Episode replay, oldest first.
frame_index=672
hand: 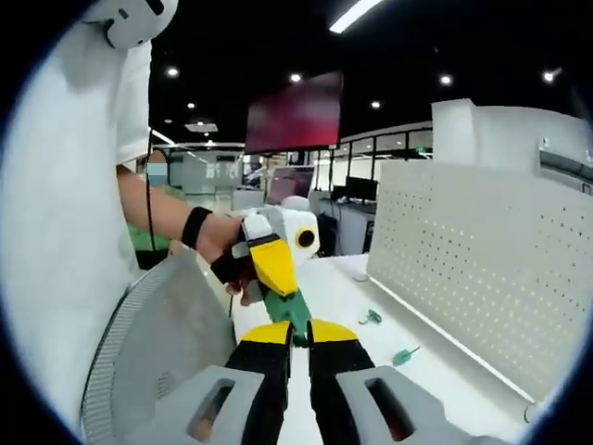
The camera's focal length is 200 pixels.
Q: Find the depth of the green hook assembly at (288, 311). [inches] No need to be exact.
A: About 4 inches.
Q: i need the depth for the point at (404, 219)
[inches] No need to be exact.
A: 18 inches from the camera.
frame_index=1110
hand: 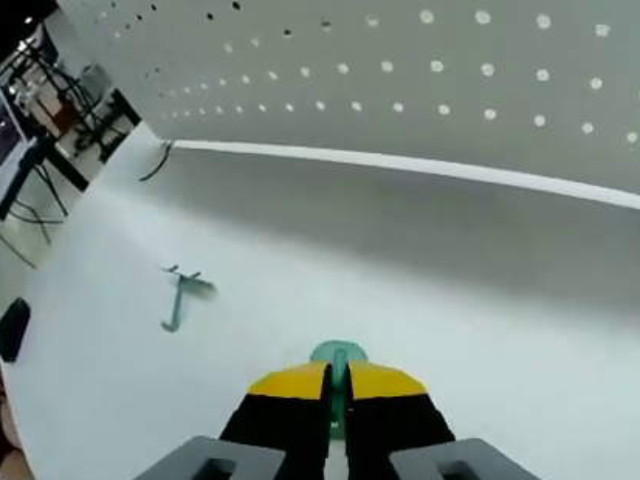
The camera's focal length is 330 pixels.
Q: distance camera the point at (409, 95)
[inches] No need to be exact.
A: That's 6 inches.
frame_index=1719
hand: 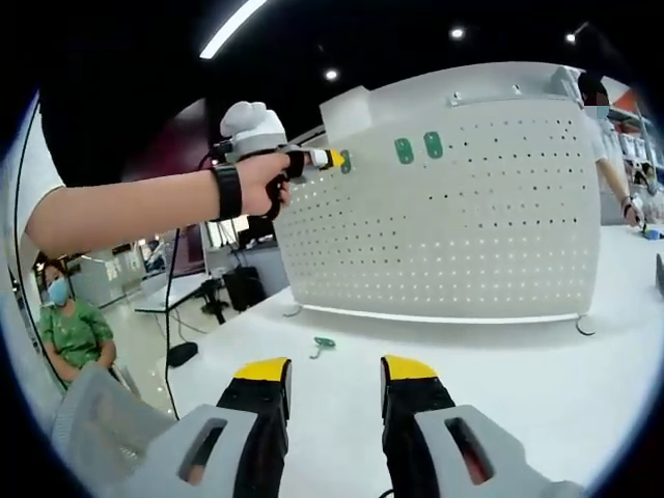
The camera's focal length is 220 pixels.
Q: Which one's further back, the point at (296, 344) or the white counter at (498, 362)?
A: Looks like the point at (296, 344).
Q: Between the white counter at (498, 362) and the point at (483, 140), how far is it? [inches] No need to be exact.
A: approx 13 inches
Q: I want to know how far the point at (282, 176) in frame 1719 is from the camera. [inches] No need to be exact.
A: Around 10 inches.
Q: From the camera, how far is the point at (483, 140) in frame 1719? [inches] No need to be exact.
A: The point at (483, 140) in frame 1719 sits about 9 inches away.
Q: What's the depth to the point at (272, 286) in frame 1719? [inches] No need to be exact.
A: Approximately 99 inches.
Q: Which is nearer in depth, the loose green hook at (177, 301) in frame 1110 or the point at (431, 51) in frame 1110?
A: The point at (431, 51) in frame 1110 is the nearer one.
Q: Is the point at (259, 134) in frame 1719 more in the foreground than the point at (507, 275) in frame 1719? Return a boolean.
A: True
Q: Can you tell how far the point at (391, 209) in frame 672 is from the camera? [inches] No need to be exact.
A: Depth: 20 inches.
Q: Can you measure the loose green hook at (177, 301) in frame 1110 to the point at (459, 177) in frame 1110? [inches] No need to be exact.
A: Just about 8 inches.
